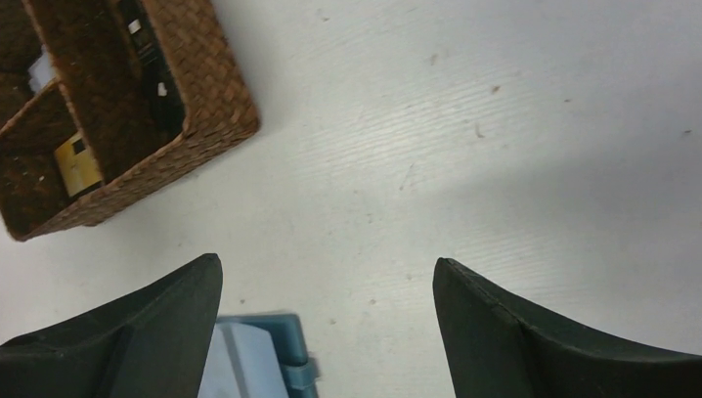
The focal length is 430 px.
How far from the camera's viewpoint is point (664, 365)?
0.048 meters

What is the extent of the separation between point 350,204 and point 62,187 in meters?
0.327

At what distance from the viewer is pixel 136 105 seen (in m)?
0.377

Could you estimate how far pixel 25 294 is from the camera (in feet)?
1.775

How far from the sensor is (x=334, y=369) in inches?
14.45

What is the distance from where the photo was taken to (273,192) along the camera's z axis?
359 millimetres

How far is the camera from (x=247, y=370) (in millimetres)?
394

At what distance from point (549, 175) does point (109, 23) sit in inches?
15.42

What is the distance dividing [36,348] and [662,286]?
12.27 inches

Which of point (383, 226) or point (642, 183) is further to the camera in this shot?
point (383, 226)

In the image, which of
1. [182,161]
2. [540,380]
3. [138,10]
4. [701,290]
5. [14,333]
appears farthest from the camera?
[14,333]

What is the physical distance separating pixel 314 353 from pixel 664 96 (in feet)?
1.027

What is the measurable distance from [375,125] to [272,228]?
0.128 metres

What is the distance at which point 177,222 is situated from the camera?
0.408 m

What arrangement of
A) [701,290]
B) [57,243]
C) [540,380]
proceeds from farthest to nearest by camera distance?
[57,243]
[701,290]
[540,380]

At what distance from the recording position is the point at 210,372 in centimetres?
41.4

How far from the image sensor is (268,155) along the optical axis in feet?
1.163

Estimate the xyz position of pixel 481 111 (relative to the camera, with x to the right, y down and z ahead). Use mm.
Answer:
(86, -57, 285)

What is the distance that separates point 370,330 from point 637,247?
196mm

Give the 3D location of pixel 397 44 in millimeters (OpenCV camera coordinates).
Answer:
(32, -107, 298)

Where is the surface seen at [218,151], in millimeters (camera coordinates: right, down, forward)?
(-111, -40, 353)

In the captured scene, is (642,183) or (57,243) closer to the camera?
(642,183)

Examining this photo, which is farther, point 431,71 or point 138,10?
point 138,10
